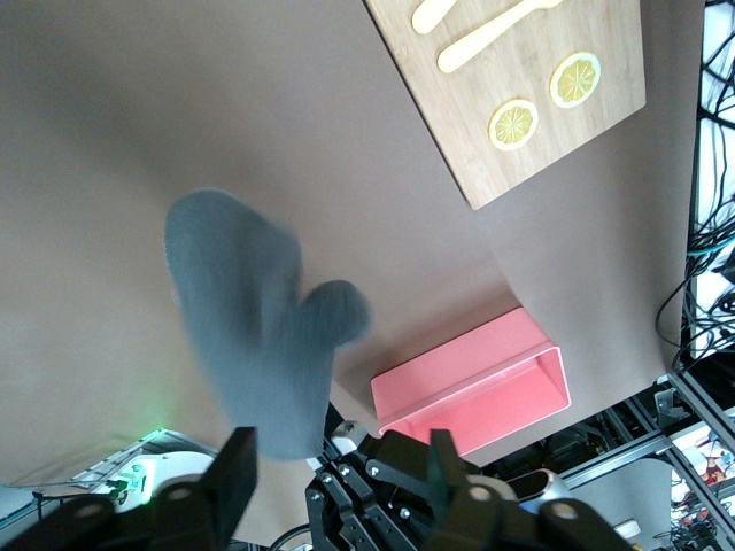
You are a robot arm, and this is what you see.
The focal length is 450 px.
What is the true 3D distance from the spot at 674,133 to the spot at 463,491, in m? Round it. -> 0.68 m
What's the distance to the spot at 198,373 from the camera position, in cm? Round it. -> 69 cm
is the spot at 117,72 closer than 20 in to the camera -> yes
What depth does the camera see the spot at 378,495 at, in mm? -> 329 mm
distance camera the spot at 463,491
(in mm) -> 114 mm
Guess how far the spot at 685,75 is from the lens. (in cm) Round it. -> 55 cm
